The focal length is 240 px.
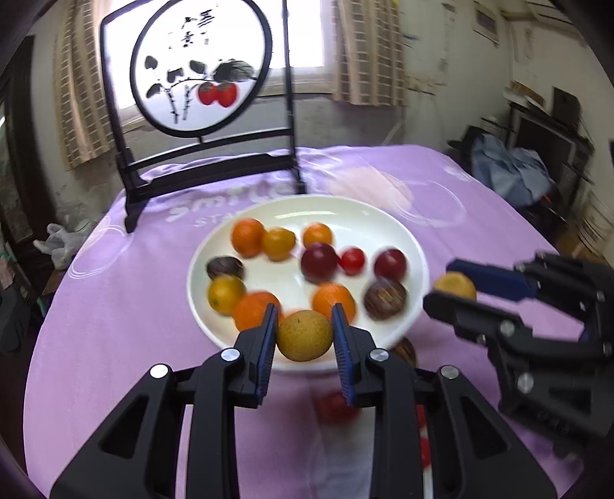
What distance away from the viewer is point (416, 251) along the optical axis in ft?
0.78

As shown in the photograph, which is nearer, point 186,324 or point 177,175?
point 186,324

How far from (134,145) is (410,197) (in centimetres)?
113.5

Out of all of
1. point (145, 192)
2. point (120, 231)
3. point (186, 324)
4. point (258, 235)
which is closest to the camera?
point (186, 324)

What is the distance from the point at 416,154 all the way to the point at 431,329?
0.49m

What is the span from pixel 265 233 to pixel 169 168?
43.7cm

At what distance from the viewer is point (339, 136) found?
1.02 metres

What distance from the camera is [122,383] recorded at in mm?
158

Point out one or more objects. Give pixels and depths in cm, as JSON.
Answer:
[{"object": "round yellow-brown fruit", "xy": [305, 335], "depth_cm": 9.9}, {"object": "white oval ceramic dish", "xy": [404, 233], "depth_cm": 26.5}]

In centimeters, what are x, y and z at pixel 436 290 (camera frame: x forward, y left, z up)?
(10.4, -6.6, -1.9)

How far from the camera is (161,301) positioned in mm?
238

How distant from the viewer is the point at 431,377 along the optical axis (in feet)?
0.22

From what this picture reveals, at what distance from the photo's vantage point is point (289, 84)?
0.33 m

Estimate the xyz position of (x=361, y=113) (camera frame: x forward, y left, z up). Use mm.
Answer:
(949, -272, 653)

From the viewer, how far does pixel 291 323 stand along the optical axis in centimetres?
10.3

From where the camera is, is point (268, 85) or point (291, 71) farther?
point (268, 85)

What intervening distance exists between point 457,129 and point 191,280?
148.9 centimetres

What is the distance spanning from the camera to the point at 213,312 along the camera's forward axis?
0.703ft
